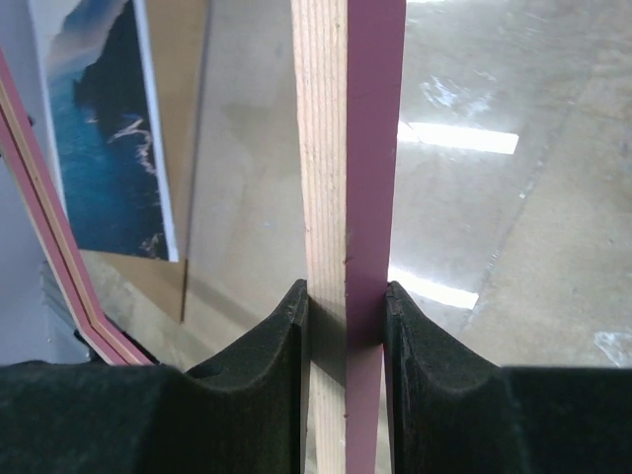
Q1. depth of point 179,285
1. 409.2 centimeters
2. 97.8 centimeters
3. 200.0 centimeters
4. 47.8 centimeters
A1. 4

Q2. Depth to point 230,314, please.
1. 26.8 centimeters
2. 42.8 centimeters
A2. 2

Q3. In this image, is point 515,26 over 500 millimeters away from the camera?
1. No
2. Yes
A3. 1

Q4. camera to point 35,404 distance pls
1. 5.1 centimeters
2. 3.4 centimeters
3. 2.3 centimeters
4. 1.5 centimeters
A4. 2

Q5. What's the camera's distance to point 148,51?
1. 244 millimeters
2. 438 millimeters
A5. 2

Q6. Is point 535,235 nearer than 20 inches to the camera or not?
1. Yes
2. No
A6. 1

